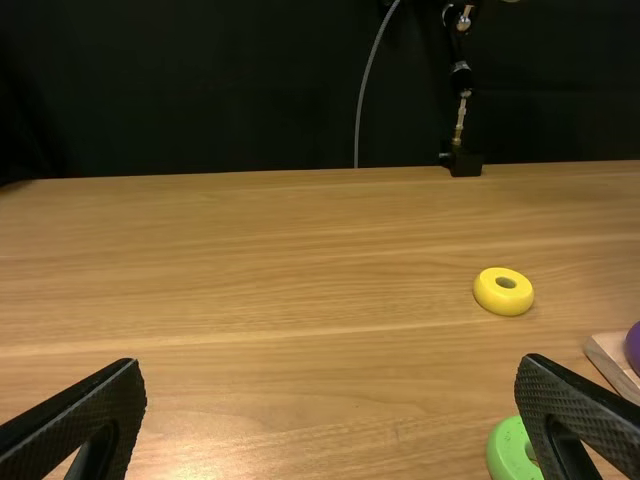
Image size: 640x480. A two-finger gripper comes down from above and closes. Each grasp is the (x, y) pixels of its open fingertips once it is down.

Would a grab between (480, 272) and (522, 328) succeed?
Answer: Yes

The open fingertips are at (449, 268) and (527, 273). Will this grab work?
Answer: No

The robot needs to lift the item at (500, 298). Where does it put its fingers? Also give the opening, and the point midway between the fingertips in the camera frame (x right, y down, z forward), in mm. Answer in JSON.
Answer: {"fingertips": [[460, 285], [545, 311]], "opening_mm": 70, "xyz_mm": [154, 52, 338]}

